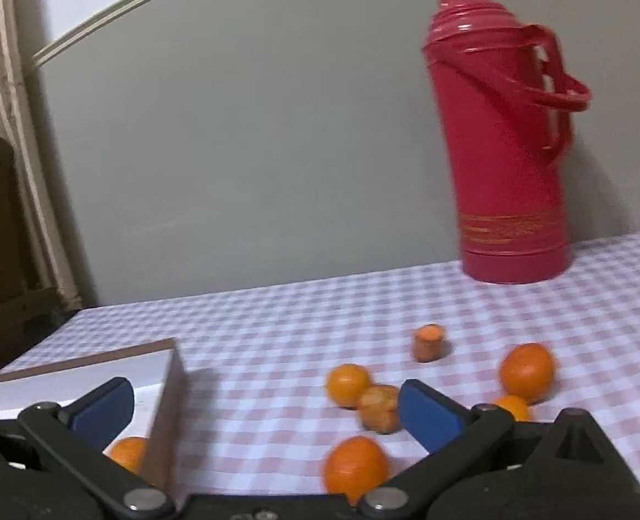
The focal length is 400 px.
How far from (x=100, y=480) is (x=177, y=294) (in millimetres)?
689

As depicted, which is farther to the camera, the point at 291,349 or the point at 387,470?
the point at 291,349

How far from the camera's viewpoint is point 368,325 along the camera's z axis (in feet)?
1.39

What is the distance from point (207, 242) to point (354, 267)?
0.25 metres

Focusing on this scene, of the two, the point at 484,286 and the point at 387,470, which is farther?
the point at 484,286

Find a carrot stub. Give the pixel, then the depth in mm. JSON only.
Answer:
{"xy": [428, 343], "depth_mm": 321}

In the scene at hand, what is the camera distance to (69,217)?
717 millimetres

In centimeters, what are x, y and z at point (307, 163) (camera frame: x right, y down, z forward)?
(-1.7, -14.4, 60.1)

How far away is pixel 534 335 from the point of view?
1.063 feet

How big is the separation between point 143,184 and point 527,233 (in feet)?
1.97

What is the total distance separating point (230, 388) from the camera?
0.35m

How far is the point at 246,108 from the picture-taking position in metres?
0.60

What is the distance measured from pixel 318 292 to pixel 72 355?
35.4 centimetres

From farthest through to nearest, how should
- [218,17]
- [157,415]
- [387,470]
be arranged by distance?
[218,17], [157,415], [387,470]

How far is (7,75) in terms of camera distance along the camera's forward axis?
59.4 cm

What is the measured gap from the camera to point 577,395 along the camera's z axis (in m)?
0.23

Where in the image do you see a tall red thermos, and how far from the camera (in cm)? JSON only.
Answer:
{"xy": [502, 148], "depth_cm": 40.6}

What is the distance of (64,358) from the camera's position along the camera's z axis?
0.47m

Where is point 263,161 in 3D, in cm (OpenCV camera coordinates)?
(-8.5, -15.1, 61.3)
